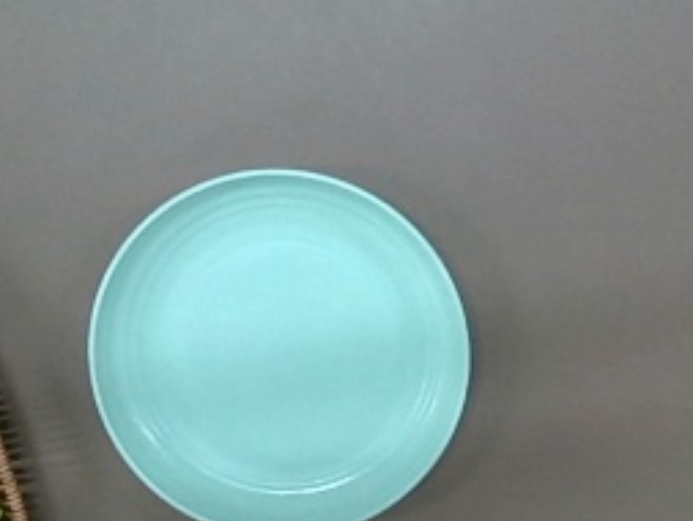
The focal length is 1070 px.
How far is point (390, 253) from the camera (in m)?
0.563
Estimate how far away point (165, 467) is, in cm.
57.3
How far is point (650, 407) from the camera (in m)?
0.589
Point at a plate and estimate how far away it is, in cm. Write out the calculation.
Location: (280, 352)
Endpoints: (89, 355), (469, 355)
Size in the image = 469 - 89 = 380 px
True size ≈ 19.9 cm
Depth = focal length · true size / size in the image = 1070 · 19.9 / 380 = 56.0 cm
